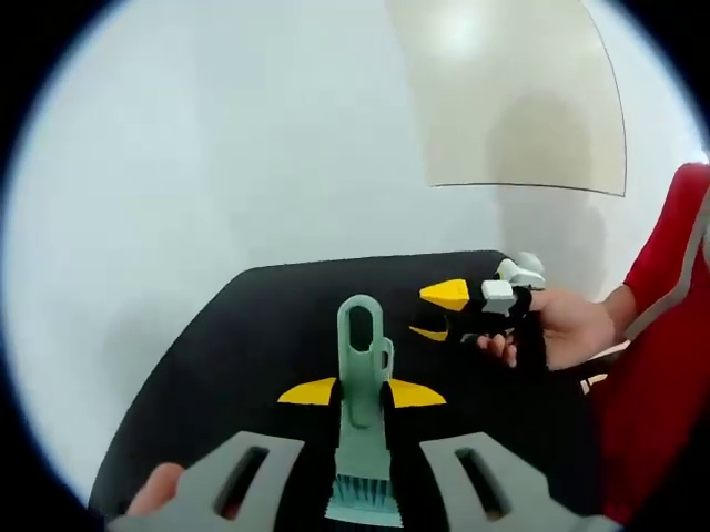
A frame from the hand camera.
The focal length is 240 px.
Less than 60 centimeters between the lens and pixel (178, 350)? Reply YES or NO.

YES.

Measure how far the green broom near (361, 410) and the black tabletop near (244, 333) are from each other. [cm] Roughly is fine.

About 34 centimeters.

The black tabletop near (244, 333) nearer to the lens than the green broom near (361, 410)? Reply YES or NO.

NO.

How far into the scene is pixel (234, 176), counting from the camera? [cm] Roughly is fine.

Estimated at 48 centimeters.

